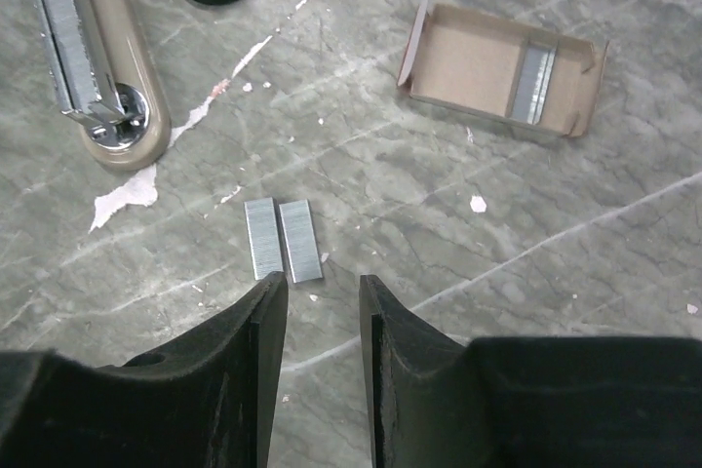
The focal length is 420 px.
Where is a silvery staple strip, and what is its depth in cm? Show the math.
Location: (295, 214)
Edge pixels: (292, 202), (308, 280)
Size in the image = √((308 - 292)² + (280 - 202)²) = 80 px
Actual size ≈ 3.4 cm
Depth = focal length · actual size / size in the image = 420 · 3.4 / 80 = 17.9 cm
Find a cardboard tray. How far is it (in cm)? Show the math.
Location: (493, 67)
Edge pixels: (407, 44), (598, 94)
Size in the image = √((598 - 407)² + (94 - 44)²) = 197 px
Actual size ≈ 8.3 cm
Depth = focal length · actual size / size in the image = 420 · 8.3 / 197 = 17.7 cm
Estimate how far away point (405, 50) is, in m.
0.184
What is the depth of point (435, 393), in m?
0.045
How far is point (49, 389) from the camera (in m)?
0.034
